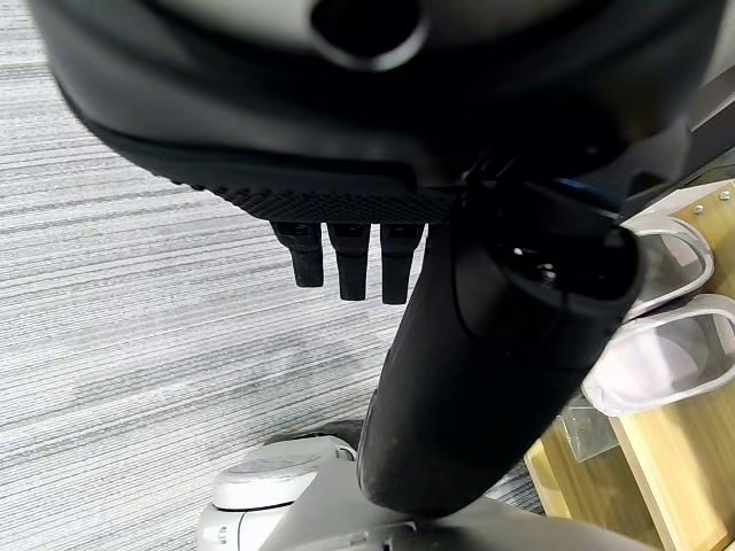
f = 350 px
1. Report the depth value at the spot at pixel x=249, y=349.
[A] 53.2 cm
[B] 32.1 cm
[A]
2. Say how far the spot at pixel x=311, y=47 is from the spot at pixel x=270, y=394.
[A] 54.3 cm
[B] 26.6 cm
[A]
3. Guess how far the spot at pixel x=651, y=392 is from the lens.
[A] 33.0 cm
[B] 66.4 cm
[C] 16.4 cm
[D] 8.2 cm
[A]
